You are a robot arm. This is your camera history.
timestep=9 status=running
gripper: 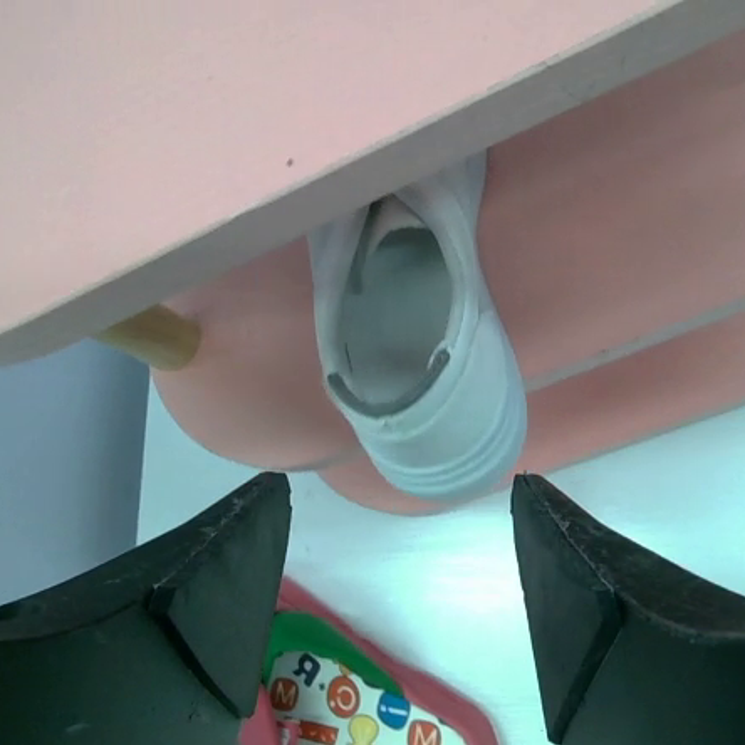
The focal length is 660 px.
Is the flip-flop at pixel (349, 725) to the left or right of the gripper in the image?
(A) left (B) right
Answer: A
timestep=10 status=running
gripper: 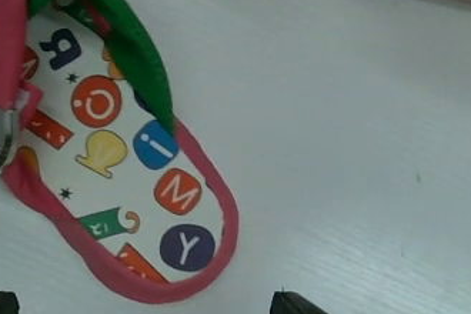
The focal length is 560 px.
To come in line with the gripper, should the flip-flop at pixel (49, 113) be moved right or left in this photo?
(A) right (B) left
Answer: A
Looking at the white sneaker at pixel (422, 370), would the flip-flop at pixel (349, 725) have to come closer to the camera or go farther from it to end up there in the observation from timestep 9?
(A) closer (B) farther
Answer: A
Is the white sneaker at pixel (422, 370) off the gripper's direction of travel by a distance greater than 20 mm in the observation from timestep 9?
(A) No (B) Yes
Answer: B
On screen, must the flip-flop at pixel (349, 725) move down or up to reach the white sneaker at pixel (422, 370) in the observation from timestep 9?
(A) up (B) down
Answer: A
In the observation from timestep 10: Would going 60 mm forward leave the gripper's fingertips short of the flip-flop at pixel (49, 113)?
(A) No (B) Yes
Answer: B
